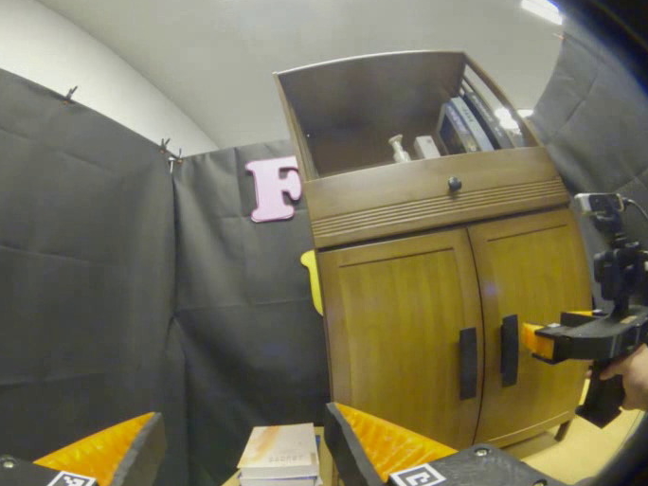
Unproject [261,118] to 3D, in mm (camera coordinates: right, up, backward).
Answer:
(-496, 1302, -2536)

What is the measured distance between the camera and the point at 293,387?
40.84 inches

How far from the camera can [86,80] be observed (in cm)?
100.6

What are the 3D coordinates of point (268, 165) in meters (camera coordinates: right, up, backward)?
(-0.245, 0.419, -1.374)

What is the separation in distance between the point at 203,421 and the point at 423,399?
886 millimetres

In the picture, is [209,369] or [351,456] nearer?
[351,456]

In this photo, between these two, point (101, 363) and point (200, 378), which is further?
point (200, 378)

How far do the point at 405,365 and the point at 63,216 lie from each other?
0.978 meters

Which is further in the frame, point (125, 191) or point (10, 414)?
point (125, 191)

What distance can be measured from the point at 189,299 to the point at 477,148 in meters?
1.153

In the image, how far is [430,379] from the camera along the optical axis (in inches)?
19.62

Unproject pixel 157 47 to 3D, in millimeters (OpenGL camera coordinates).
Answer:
(-998, 1609, -1468)

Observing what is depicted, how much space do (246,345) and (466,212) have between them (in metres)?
0.916

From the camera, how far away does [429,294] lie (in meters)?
0.535

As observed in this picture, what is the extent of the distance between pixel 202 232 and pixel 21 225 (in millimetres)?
756

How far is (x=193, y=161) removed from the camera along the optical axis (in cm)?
136.2

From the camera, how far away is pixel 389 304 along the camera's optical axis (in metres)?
0.540

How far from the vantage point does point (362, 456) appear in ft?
0.304

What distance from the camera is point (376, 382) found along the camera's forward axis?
0.509m

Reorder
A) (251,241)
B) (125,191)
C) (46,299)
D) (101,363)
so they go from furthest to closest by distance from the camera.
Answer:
1. (251,241)
2. (125,191)
3. (101,363)
4. (46,299)

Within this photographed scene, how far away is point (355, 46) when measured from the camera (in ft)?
6.001

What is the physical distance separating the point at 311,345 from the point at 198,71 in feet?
7.312

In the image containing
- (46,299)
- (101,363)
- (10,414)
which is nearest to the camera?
(10,414)
